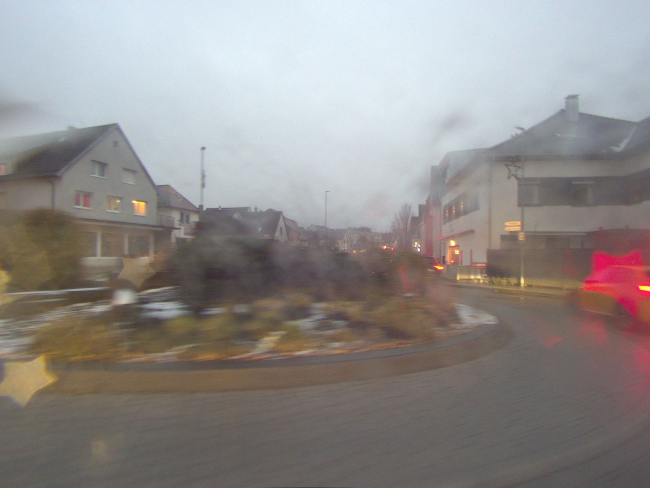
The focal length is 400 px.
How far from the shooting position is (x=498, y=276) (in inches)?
940

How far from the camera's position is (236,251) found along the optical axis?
17.0ft

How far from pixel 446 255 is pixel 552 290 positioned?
18.3 m

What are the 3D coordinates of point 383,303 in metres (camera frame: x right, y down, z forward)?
(0.96, 0.95, 6.68)

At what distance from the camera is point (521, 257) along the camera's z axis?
2215cm

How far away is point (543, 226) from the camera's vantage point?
24.8m

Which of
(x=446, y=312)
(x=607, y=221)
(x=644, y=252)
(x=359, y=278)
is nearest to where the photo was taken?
(x=446, y=312)

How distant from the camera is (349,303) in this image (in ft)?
21.7

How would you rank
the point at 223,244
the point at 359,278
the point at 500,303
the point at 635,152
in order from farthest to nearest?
the point at 635,152, the point at 500,303, the point at 359,278, the point at 223,244

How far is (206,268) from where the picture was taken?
16.8 ft

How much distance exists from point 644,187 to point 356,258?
2068 centimetres

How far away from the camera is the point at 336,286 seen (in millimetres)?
7565

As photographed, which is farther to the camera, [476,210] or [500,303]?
[476,210]

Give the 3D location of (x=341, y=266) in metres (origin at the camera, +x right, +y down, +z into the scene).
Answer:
(0.36, 0.50, 9.28)

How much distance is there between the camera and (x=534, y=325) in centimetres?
822

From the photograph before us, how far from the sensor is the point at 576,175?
24875 millimetres

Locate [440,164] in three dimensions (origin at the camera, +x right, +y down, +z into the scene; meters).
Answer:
(11.29, -7.47, 39.57)

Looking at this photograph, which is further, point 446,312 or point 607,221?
point 607,221

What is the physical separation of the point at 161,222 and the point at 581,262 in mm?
35351

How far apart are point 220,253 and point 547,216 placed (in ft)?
81.5

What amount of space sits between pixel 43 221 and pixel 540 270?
845 inches

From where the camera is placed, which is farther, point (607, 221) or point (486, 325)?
point (607, 221)

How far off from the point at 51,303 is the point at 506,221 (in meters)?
21.9
